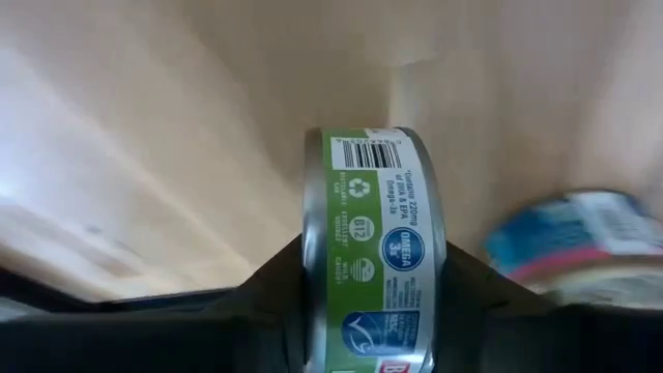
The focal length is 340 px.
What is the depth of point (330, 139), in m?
0.09
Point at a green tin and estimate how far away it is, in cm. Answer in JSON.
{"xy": [375, 259], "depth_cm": 7.5}
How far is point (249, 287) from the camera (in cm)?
6.7
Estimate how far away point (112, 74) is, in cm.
11.5
